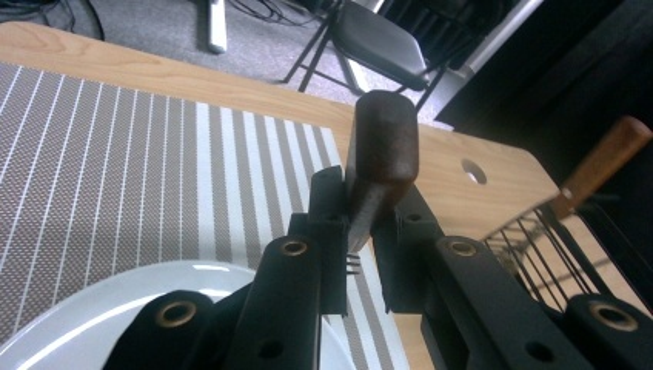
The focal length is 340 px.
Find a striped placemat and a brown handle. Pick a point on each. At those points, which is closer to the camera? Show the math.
Striped placemat: pixel (150, 179), depth ≈ 24.7 cm
Brown handle: pixel (629, 134), depth ≈ 19.5 cm
Depths: 19.5 < 24.7
Answer: brown handle
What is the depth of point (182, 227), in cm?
23.8
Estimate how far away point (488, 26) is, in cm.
101.6
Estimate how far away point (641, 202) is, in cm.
111.9
